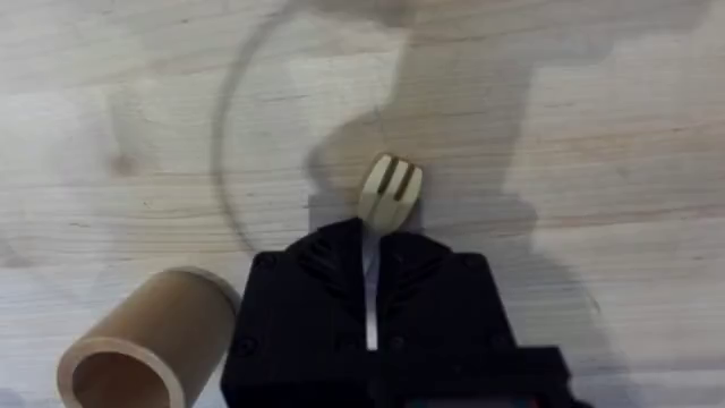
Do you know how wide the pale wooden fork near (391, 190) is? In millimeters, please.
28 millimeters

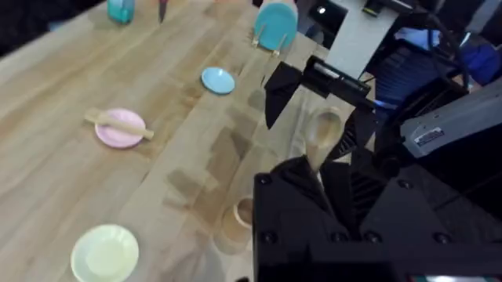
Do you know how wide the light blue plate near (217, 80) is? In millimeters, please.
80 millimeters

